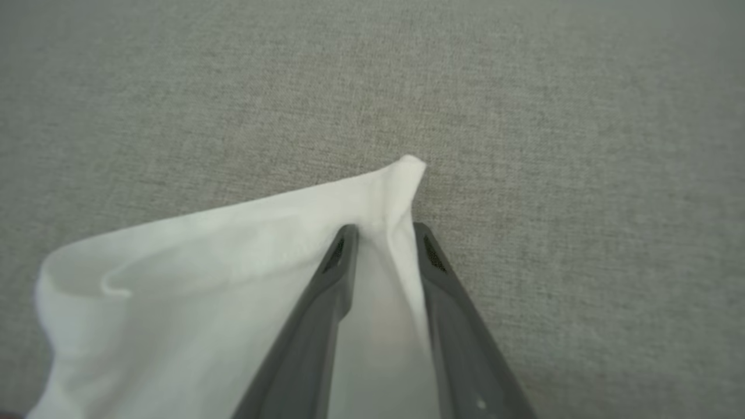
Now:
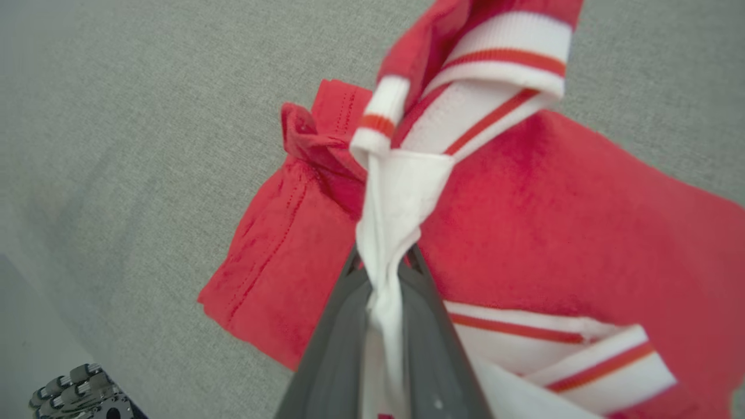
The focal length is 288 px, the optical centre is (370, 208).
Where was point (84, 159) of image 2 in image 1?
out of view
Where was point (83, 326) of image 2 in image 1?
out of view
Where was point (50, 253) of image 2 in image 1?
out of view
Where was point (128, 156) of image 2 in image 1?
out of view
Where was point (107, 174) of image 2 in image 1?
out of view
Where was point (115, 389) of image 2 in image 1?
out of view
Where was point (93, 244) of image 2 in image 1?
out of view
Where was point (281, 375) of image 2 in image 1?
out of view
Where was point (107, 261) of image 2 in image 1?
out of view
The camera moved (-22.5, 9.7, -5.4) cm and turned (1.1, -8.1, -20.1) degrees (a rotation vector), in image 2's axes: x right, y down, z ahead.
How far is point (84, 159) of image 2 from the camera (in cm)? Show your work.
Same point in image 1: out of view, so can't triangulate
Estimated depth: about 20.7 cm
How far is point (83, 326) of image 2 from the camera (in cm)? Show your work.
Same point in image 1: out of view, so can't triangulate
Estimated depth: about 19.2 cm
